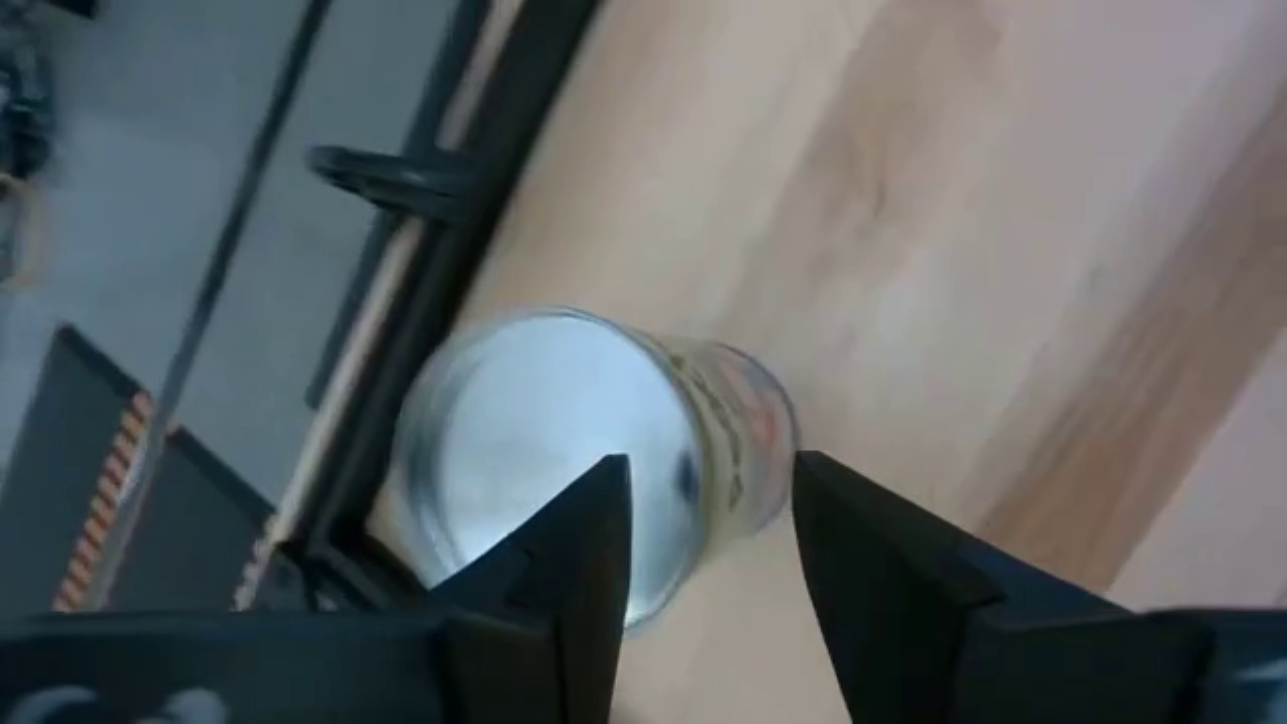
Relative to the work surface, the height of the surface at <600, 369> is 10.8 cm.
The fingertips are 10.3 cm off the work surface.
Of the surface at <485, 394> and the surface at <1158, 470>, the surface at <485, 394> is higher.
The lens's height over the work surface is 20.8 cm.
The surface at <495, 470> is 10.9 cm above the work surface.
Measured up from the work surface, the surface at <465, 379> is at 11.1 cm.
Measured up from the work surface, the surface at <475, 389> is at 11.0 cm.
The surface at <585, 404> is 10.8 cm above the work surface.
